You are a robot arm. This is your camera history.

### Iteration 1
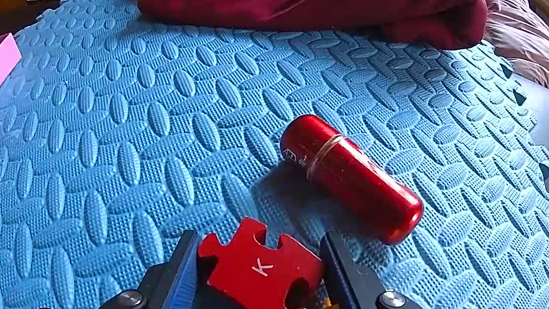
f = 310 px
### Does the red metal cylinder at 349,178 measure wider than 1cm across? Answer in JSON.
{"value": true}


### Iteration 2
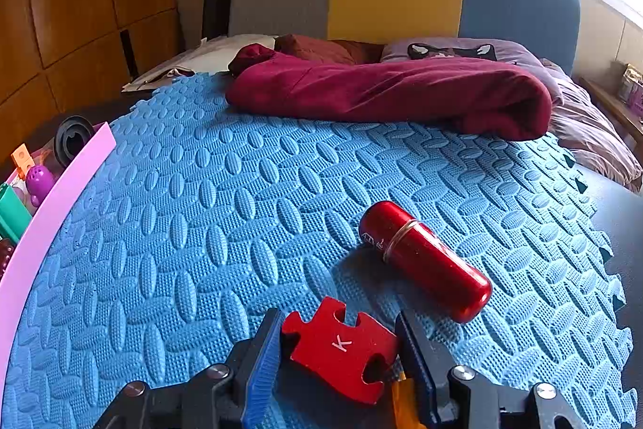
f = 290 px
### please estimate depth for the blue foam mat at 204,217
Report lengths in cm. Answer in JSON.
{"value_cm": 16.8}

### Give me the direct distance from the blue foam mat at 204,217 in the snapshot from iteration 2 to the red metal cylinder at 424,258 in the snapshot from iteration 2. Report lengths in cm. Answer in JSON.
{"value_cm": 13.2}

